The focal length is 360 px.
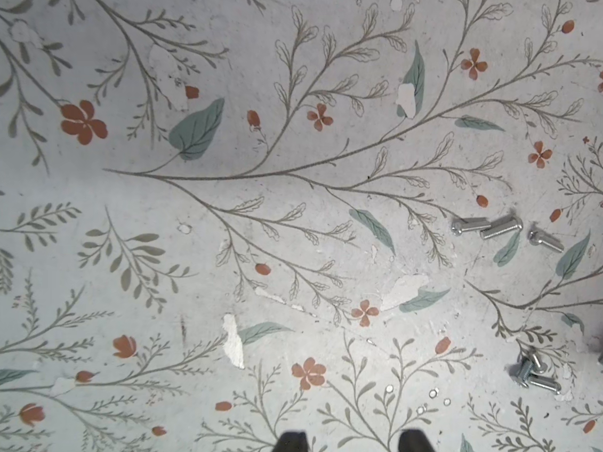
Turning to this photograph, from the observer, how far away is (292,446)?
0.07m

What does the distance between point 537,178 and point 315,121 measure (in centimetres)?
13.0

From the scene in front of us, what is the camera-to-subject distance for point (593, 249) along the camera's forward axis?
196 millimetres

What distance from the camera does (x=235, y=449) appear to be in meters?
0.21

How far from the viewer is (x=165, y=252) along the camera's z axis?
19.4 cm

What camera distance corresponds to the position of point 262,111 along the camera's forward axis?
186 millimetres

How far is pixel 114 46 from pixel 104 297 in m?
0.11

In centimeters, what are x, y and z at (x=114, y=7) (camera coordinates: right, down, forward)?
(-7.9, -9.0, 17.9)

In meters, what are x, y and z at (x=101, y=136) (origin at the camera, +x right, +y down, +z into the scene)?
(-0.090, -0.038, 0.187)

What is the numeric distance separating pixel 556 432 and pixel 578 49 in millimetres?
227

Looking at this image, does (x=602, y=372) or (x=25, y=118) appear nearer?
(x=25, y=118)

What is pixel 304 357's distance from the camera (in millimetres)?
202

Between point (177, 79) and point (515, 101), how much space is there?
173 mm

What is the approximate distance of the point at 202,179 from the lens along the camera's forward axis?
0.19 m

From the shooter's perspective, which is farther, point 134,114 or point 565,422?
point 565,422

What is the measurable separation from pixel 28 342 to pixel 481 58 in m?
0.27

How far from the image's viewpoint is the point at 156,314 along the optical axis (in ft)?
0.65

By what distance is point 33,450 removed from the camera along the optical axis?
0.676ft

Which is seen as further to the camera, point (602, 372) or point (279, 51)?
point (602, 372)

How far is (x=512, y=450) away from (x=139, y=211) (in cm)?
26.3

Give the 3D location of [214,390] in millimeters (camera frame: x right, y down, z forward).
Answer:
(-46, 85, 204)
